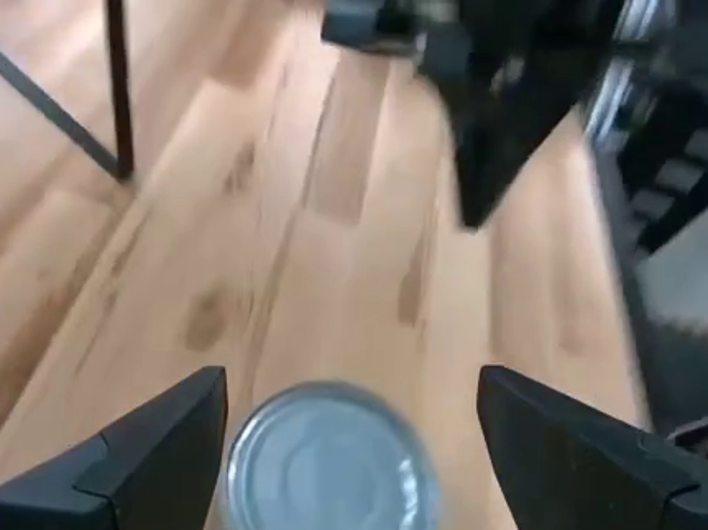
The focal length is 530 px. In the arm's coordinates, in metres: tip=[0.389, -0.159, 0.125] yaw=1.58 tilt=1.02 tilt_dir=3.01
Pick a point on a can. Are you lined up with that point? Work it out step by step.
Can: pixel (332, 483)
Spot straight below the gripper: (274, 528)
Gap right in the image: about 0.022 m
Gap up in the image: about 0.018 m
Image right, in the arm's axes = (cos(yaw), sin(yaw)) = (cos(1.58), sin(1.58)) = (-0.009, 1.000)
Image up, in the arm's axes = (-sin(yaw), cos(yaw)) = (-1.000, -0.009)
Move = gap right * image right + gap up * image up = 0.022 * (-0.009, 1.000) + 0.018 * (-1.000, -0.009) = (-0.018, 0.022) m
Goal = tip + move = (0.389, -0.159) + (-0.018, 0.022) = (0.371, -0.137) m
Distance to move = sqrt((-0.018)^2 + 0.022^2) = 0.028 m
Lined up (within 0.02 m)? 0.028 >= 0.02, so no
